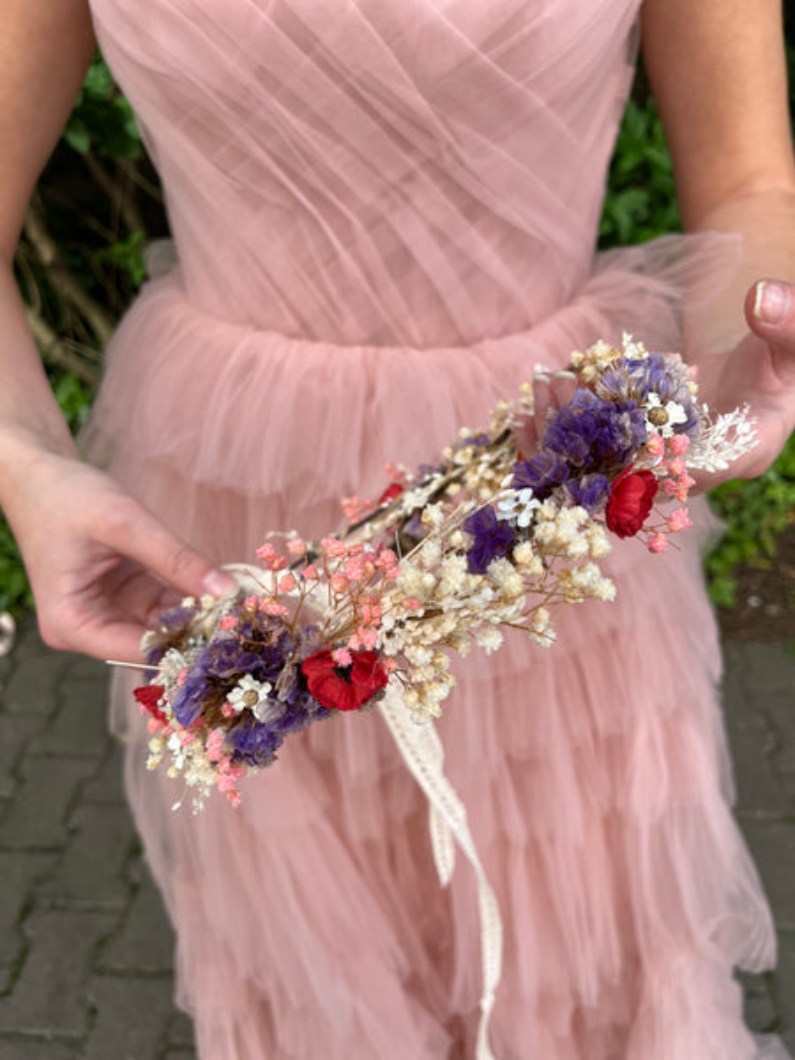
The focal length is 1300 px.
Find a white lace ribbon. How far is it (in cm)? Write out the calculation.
Location: (440, 818)
Edge pixels: (260, 567), (493, 1059)
Size in the image = sqrt((493 - 260)^2 + (1059 - 567)^2) = 544 px
Physical size ≈ 23.1 cm
Distance from the camera = focal length * physical size / size in the image = 1300 * 23.1 / 544 = 55.2 cm
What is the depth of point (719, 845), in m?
0.698
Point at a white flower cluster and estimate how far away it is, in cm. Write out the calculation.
Location: (486, 598)
Edge pixels: (386, 654), (599, 523)
Size in the image = sqrt((599 - 386)^2 + (654 - 523)^2) = 250 px
Physical size ≈ 8.1 cm
Distance from the camera = focal length * physical size / size in the image = 1300 * 8.1 / 250 = 42.1 cm
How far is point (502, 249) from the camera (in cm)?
58.6
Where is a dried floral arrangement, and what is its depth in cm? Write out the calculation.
Location: (431, 569)
Edge pixels: (151, 739), (744, 410)
Size in the image = sqrt((744 - 151)^2 + (739 - 410)^2) = 678 px
Physical size ≈ 22.5 cm
Distance from the camera = focal length * physical size / size in the image = 1300 * 22.5 / 678 = 43.1 cm
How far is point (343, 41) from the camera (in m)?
0.521
